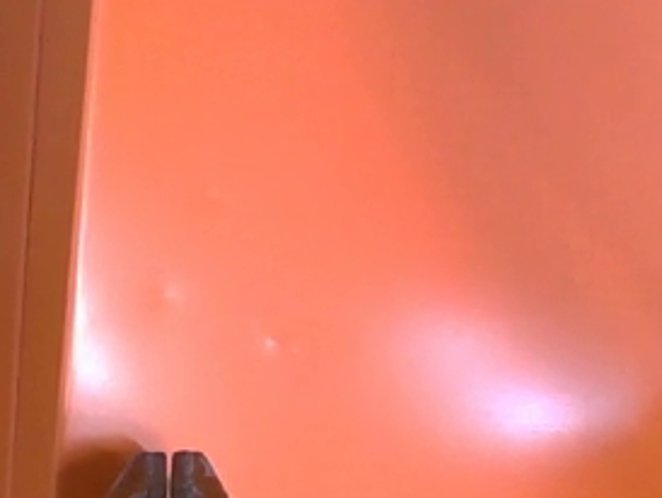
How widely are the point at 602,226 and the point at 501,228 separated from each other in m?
0.035

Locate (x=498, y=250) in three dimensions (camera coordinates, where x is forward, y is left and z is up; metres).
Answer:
(0.203, -0.034, -0.001)

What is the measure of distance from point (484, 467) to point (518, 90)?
78 mm

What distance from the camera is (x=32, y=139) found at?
0.156 metres

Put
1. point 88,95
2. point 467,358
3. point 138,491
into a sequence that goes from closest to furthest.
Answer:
point 138,491 → point 88,95 → point 467,358

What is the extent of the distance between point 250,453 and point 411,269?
0.050m

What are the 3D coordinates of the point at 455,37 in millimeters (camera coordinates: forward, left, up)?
(196, -23, 41)

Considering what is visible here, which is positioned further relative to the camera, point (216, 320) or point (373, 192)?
point (373, 192)

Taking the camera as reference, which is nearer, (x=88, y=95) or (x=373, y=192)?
(x=88, y=95)

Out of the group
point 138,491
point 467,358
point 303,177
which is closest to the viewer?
point 138,491

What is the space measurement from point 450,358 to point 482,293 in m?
0.016

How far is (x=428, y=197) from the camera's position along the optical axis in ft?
0.622

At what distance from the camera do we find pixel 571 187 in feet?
0.718

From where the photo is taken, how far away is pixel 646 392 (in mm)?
236

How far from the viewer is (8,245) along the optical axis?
0.159m

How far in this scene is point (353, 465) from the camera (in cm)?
17.3

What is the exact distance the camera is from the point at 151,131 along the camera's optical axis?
14.9cm

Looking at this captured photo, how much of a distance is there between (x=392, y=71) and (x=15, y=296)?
8.2 centimetres

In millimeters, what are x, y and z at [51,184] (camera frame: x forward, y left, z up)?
(147, 45, 11)

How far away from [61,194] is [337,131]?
5.4 centimetres

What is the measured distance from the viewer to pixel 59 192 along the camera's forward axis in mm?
145

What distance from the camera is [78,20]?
0.147 metres
